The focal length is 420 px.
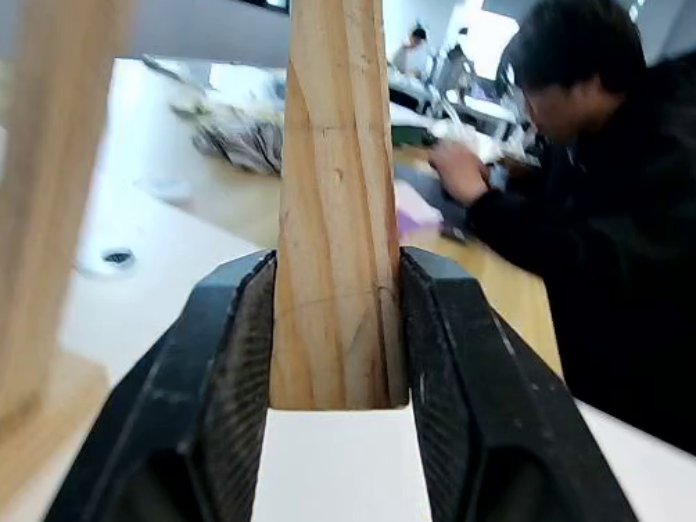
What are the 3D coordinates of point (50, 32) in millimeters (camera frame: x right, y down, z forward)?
(-100, -77, 135)

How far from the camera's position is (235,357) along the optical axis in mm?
66

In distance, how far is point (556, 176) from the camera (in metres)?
0.864

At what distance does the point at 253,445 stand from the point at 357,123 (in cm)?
7.4

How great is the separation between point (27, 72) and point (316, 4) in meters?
0.109

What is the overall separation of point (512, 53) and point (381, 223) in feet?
2.962

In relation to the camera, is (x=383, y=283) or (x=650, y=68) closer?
(x=383, y=283)

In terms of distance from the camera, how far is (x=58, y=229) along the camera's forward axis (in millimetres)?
178

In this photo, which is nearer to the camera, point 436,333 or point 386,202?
point 436,333

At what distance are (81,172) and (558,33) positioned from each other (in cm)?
87.6

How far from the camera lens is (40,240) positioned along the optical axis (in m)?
0.174

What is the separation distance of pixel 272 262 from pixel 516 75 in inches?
35.40

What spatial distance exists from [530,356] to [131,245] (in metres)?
0.445

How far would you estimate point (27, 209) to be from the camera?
16.3 cm

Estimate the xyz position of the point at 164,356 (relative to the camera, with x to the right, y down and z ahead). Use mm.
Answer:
(-27, 14, 61)

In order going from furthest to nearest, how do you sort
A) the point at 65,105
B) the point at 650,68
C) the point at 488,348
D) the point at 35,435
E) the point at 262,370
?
1. the point at 650,68
2. the point at 35,435
3. the point at 65,105
4. the point at 262,370
5. the point at 488,348

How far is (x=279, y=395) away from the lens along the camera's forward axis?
88 millimetres

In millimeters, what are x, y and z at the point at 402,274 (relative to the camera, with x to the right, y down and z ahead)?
(12, 3, 92)

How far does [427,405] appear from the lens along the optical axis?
0.237 ft

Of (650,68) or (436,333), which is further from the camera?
(650,68)

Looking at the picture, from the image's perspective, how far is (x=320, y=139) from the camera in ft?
0.332

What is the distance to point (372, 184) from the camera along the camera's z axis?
99mm

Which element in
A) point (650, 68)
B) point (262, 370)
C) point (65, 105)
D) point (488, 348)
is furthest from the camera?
point (650, 68)
